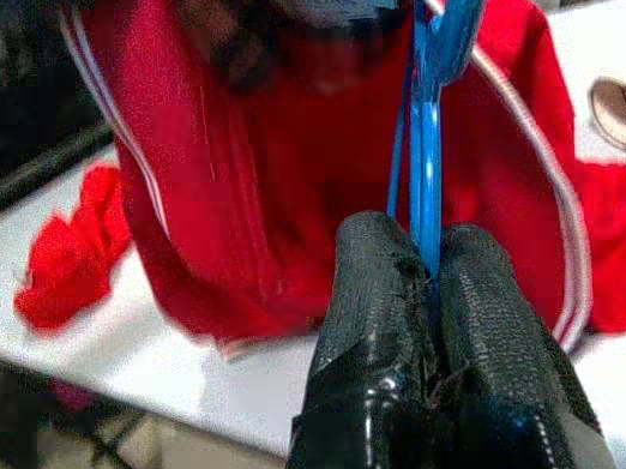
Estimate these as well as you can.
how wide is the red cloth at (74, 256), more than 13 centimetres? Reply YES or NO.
NO.
